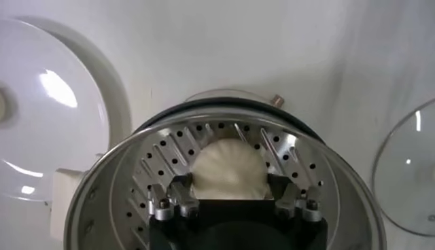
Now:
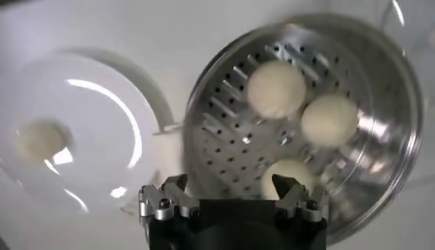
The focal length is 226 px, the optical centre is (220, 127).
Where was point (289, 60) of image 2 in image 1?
[257, 145]
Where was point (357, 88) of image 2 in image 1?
[324, 204]
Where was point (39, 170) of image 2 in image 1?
out of view
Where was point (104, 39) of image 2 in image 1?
[89, 27]
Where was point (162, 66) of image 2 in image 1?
[140, 79]
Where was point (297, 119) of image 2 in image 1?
hidden
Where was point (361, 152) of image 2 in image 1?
out of view
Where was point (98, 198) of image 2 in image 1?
[23, 183]
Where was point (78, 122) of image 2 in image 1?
[30, 100]
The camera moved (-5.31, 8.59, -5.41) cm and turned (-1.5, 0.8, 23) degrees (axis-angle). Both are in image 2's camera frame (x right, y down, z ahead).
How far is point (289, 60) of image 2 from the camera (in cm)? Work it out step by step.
In image 1: (257, 145)
Lens distortion: small
Without the rotation = (257, 145) rotated by (1.5, -0.8, -23) degrees = (257, 124)
Disparity in y = 124 - 60 = 64 px
Pixels from centre = 124 - 127 = -3 px
Depth = (focal length * move down - pixels from centre * move ahead) / disparity = (226 * 8.59 - (-3) * (-5.41)) / 64 = (1941.34 - 16.23) / 64 = 1925.11 / 64 = 30.1 cm
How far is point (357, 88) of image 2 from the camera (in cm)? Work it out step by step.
In image 1: (324, 204)
Lens distortion: small
Without the rotation = (324, 204) rotated by (1.5, -0.8, -23) degrees = (340, 152)
Disparity in y = 152 - 88 = 64 px
Pixels from centre = 152 - 127 = 25 px
Depth = (focal length * move down - pixels from centre * move ahead) / disparity = (226 * 8.59 - 25 * (-5.41)) / 64 = (1941.34 - (-135.25)) / 64 = 2076.59 / 64 = 32.4 cm
